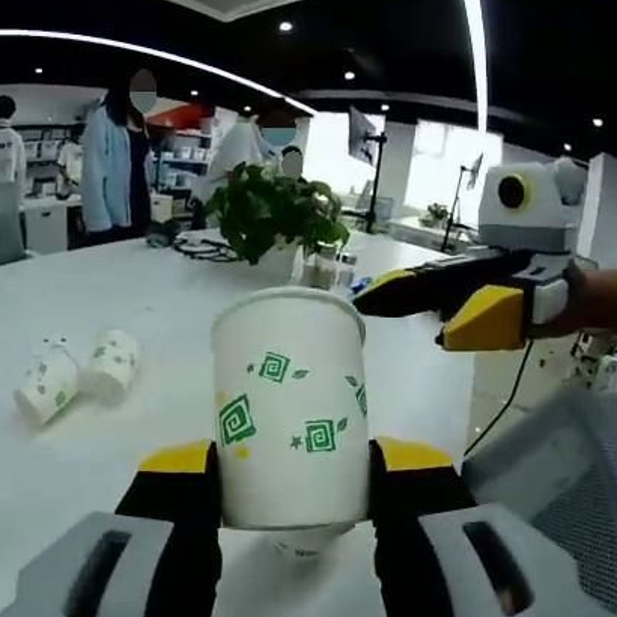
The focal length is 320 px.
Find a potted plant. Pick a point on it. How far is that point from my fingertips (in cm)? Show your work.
Where the fingertips would meet: at (284, 415), depth ≈ 12.4 cm
Potted plant: at (268, 211), depth ≈ 73.7 cm
Ahead = object depth - fingertip depth = 73.7 - 12.4 = 61.3 cm
Right of the fingertips ≈ -5.0 cm
Down from the fingertips ≈ -24.3 cm
Total distance = √(ahead² + right² + down²) = √(61.3² + (-5.0)² + (-24.3)²) = 66.1 cm
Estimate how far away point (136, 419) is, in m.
0.328
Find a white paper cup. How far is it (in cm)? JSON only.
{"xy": [288, 346], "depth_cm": 10.5}
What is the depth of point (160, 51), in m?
2.888
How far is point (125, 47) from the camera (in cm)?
250.5
